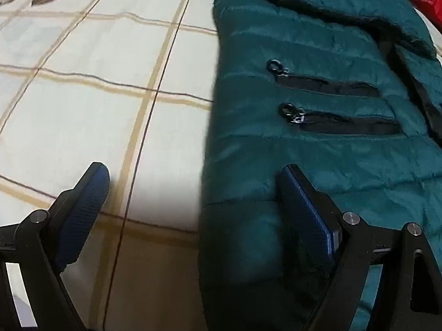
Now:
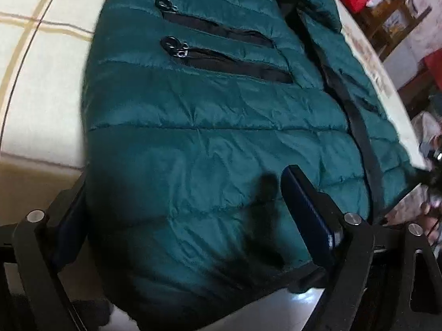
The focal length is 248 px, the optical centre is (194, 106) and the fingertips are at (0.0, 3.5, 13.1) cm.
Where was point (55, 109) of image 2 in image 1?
[180, 181]
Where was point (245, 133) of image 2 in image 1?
[357, 196]
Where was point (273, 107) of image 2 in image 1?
[383, 165]
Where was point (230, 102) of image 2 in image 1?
[343, 167]
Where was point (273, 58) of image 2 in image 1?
[380, 109]
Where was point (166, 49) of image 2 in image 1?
[283, 116]
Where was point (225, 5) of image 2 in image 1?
[330, 57]
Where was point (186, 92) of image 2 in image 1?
[304, 160]
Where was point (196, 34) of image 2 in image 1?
[309, 95]
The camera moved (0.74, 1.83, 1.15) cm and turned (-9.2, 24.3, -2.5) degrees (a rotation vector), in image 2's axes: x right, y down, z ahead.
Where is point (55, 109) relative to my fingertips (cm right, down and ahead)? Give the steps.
Same point in image 1: (180, 181)
Lens distortion: large, but it has little effect on this depth
With the camera's turn undone = (180, 181) rotated by (9.2, -24.3, 2.5) degrees = (64, 142)
Shift in y = 142 − 109 = 33 px
Pixels from centre = 142 − 106 = 36 px
Depth = (focal length × move down − pixels from centre × move ahead) / shift = (248 × 1.83 − 36 × 1.15) / 33 = (453.84 − 41.4) / 33 = 412.44 / 33 = 12.5 cm
Right of the camera ≈ -7.9 cm
Down from the camera ≈ 0.2 cm
Offset = (right, down, depth) − fingertips = (-7.9, 0.2, 12.5) − (0.0, 3.5, 13.1) = (-7.9, -3.3, -0.6) cm
Between the fingers? no
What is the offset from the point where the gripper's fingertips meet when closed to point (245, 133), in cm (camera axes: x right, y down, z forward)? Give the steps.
Same point in image 1: (357, 196)
Lens distortion: too large to triangulate
Depth ≈ 13.8 cm
Right of the camera = (x − centre x) × depth / focal length = (245 − 194) × 13.8 / 248 = 2.8 cm
Down from the camera = (y − centre y) × depth / focal length = (133 − 106) × 13.8 / 248 = 1.5 cm
Offset = (right, down, depth) − fingertips = (2.8, 1.5, 13.8) − (0.0, 3.5, 13.1) = (2.8, -2.0, 0.7) cm
Between the fingers? maybe
